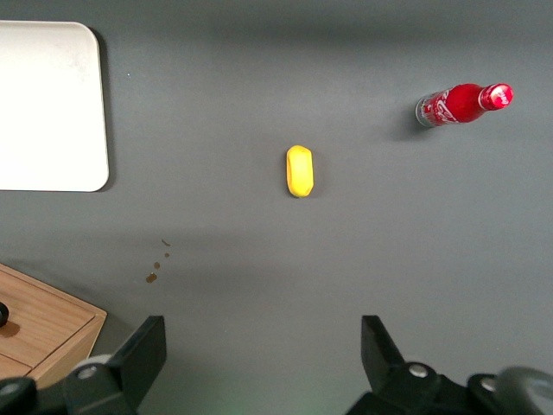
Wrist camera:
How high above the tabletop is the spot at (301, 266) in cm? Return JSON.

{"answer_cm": 0.0}

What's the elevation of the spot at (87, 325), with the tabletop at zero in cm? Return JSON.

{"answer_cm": 4.9}

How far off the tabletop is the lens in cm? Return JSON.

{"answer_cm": 56.4}

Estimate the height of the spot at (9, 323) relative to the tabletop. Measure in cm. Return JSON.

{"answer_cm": 11.5}

